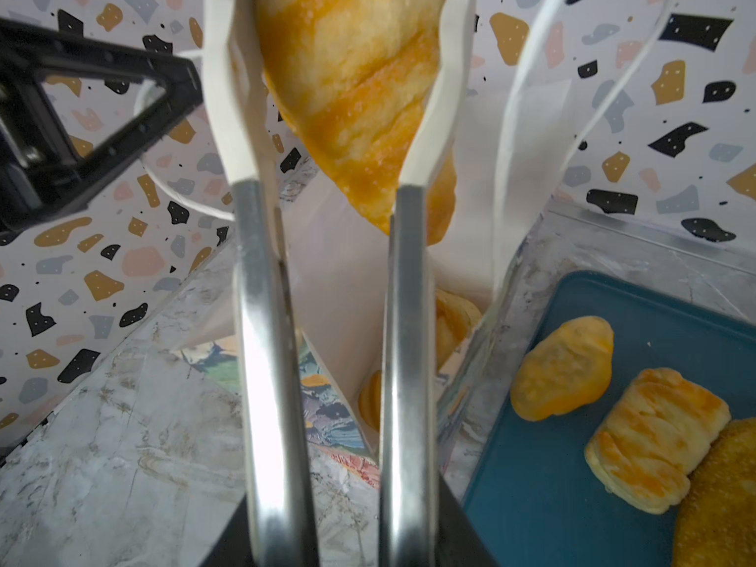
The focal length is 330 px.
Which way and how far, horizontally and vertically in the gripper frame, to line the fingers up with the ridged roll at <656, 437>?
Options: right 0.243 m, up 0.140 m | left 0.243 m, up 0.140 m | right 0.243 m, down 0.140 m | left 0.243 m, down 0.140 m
right 0.243 m, down 0.140 m
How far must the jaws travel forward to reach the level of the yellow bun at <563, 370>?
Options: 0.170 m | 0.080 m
0.170 m
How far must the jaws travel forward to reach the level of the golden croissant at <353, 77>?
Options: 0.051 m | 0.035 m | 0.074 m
0.051 m
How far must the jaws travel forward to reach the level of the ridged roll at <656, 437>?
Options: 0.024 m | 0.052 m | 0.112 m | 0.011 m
0.112 m
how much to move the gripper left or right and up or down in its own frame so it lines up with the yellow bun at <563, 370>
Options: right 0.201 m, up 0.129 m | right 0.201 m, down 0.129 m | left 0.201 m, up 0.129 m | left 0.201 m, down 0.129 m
right 0.201 m, down 0.129 m
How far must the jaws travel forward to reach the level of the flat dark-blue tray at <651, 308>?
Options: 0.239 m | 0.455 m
0.239 m
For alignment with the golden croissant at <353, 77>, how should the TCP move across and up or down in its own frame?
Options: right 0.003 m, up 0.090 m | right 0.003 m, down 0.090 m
right 0.003 m, up 0.090 m
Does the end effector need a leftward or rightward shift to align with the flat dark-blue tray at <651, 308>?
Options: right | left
right
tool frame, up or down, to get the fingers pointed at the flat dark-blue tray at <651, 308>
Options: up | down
down
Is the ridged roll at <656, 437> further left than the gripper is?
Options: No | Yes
No
